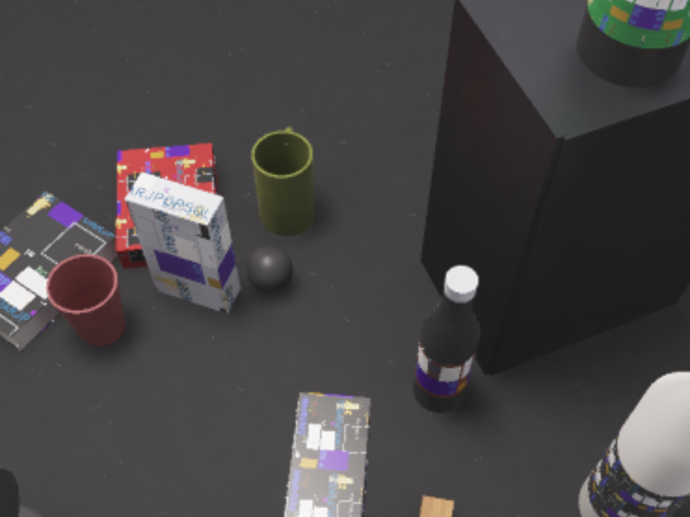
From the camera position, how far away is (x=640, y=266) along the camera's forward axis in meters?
0.94

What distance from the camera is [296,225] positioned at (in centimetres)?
111.7

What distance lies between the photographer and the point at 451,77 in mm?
843

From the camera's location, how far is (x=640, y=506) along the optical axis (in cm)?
80.2

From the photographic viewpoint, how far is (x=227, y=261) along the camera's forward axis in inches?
39.74

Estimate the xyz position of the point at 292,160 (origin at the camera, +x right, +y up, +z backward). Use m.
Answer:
(-0.065, 0.121, -1.116)

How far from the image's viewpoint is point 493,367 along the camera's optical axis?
0.99m

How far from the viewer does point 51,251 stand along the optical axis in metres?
1.07

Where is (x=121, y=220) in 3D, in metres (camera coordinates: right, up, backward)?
(-0.276, 0.045, -1.094)

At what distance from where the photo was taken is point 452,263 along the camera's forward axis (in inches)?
39.27
